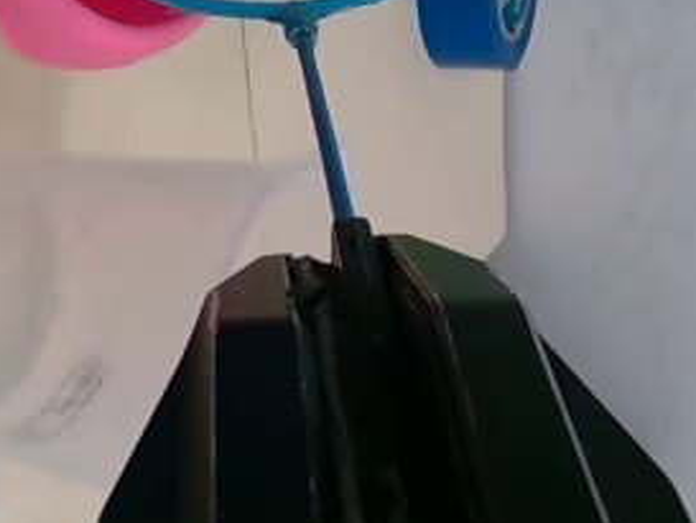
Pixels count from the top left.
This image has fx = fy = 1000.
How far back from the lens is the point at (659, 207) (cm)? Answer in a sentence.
It's about 84.4cm away.
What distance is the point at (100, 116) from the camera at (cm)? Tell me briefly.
Roughly 31.2cm from the viewpoint.
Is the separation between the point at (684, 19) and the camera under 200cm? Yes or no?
Yes.
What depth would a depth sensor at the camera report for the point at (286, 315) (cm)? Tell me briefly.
Maybe 7.6cm.
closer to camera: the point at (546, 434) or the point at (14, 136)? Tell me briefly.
Should be the point at (546, 434).
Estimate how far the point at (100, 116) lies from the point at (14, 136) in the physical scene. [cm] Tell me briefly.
Roughly 3.9cm in a straight line.
